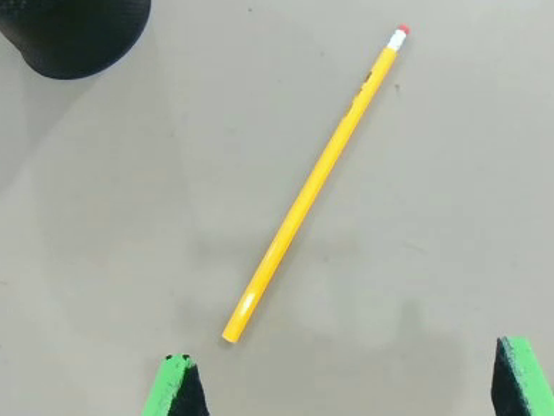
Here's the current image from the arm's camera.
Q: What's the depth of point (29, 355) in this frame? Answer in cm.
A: 23.7cm.
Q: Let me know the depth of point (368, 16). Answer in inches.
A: 10.6in.
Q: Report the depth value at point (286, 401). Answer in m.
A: 0.238m.
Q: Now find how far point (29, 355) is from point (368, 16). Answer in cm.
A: 25.2cm.
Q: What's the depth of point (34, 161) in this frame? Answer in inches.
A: 9.9in.
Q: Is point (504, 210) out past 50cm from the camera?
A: No.
